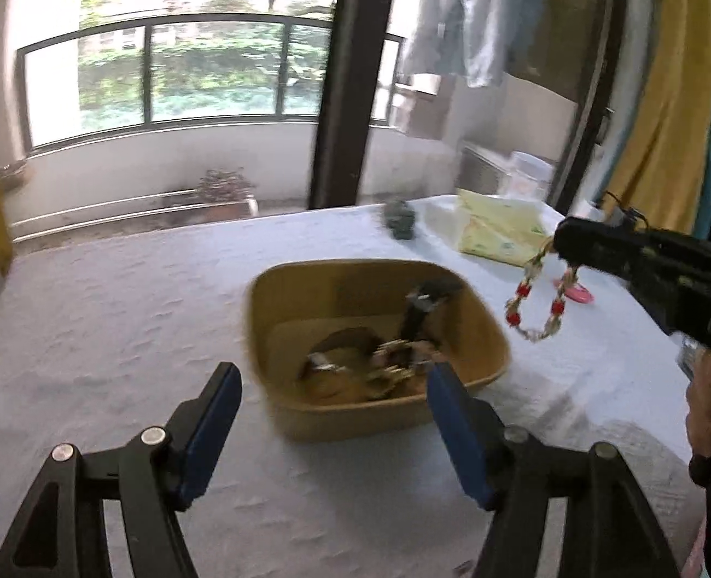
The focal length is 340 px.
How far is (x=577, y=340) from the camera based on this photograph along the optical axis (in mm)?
302

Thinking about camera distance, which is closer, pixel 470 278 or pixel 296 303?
pixel 296 303

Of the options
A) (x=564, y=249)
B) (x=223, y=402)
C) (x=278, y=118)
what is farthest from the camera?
(x=278, y=118)

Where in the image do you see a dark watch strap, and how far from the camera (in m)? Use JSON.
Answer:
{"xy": [419, 307], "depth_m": 0.202}

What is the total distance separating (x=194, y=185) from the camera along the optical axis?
5.410ft

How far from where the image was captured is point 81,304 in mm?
223

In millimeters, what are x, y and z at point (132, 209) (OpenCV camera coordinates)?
(-1218, -434, 1517)

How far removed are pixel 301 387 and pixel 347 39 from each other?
46.1 centimetres

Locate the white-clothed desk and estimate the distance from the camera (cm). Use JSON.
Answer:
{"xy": [129, 312], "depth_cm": 23.2}

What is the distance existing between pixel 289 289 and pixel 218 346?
2.70 inches

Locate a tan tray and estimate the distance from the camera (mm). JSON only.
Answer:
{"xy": [282, 339], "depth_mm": 239}

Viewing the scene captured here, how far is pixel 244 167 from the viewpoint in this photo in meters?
1.719

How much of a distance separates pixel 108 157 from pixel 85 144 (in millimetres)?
160

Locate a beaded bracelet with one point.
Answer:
(539, 301)

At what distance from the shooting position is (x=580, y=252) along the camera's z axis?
0.450 ft

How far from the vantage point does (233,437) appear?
0.181 metres

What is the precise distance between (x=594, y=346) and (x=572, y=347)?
4.0 cm

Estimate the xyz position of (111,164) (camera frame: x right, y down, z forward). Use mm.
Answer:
(-1266, -649, 1328)

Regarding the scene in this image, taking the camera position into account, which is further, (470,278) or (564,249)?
(470,278)

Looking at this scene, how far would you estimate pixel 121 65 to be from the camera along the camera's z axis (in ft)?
3.650

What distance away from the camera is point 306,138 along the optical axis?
5.831ft
